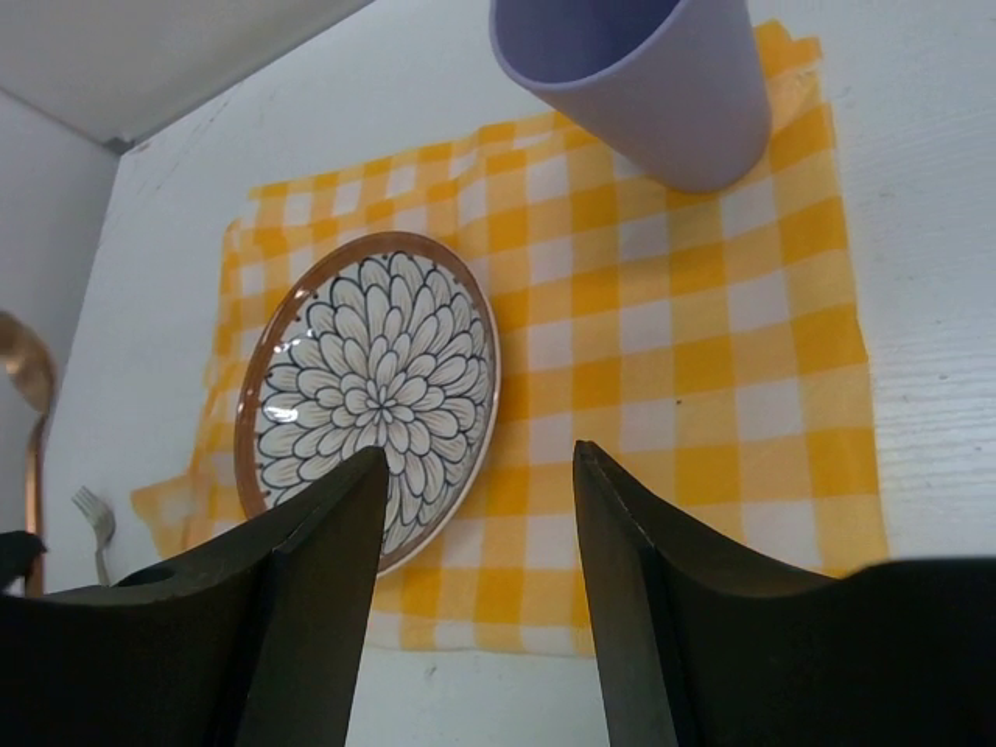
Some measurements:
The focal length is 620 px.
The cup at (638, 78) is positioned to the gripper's right.
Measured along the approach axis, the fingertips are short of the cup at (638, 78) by 122 mm.
